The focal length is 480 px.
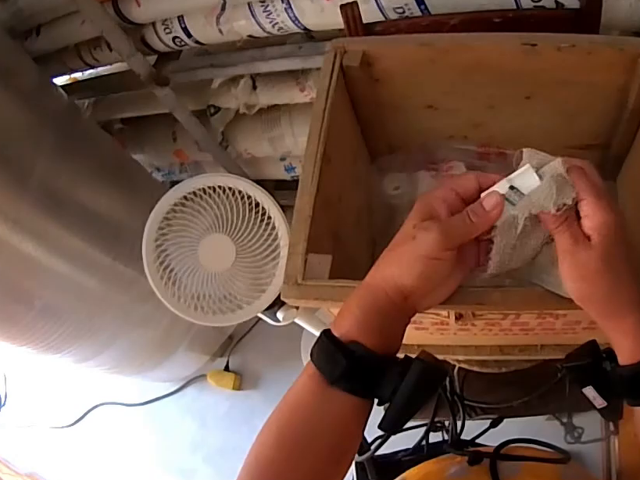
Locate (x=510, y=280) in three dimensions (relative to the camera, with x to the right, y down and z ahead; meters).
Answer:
(0.155, 0.034, 0.372)

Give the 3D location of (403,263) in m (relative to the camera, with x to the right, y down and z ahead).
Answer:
(0.059, 0.017, 0.341)

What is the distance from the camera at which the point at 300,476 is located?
328 mm

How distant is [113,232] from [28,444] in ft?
4.00

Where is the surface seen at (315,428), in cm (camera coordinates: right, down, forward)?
(-0.8, 13.8, 33.7)

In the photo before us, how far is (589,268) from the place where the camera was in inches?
11.44

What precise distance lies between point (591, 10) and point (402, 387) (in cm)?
61.2

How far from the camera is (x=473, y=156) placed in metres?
0.60

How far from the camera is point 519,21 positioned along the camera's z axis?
0.63 m

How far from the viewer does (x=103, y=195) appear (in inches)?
37.41

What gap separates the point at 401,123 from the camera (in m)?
0.64

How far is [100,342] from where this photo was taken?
41.64 inches

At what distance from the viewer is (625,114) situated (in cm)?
50.3

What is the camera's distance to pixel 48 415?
157.3cm
